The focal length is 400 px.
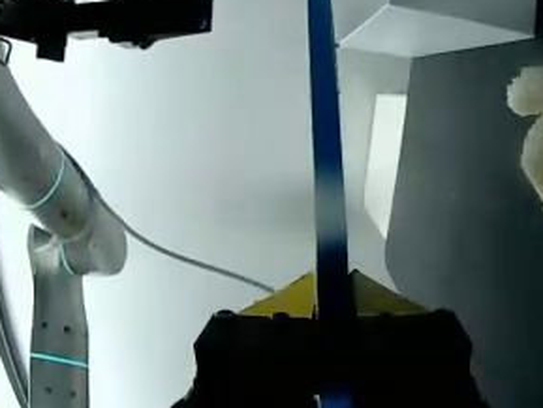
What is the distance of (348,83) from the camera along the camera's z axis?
4.787ft

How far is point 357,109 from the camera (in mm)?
1494

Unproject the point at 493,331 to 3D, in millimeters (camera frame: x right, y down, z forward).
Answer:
(204, 132, 326)

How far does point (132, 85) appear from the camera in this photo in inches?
58.68

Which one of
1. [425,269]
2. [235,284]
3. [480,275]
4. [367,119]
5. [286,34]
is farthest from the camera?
[235,284]

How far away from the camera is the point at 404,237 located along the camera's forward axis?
628 millimetres

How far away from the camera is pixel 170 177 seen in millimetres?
1610

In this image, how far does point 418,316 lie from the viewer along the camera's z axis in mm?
82

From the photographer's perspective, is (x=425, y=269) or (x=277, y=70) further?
(x=277, y=70)

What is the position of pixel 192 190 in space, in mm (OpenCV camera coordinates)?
(-326, -48, 1622)

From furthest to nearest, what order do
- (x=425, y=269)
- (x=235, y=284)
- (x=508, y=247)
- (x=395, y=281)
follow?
(x=235, y=284) → (x=395, y=281) → (x=425, y=269) → (x=508, y=247)

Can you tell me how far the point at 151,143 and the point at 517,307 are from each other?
58.80 inches

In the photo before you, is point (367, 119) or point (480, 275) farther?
point (367, 119)

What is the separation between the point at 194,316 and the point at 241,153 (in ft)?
2.461

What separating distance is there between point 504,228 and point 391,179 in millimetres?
903

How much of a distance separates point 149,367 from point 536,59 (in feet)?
6.411

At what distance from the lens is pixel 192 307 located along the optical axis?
1.685 meters

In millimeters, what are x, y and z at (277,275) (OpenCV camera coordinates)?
(19, 316, 1743)

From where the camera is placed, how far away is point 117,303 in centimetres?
170.4

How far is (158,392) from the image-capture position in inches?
70.85

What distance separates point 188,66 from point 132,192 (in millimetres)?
584

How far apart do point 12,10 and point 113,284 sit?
170.6 cm
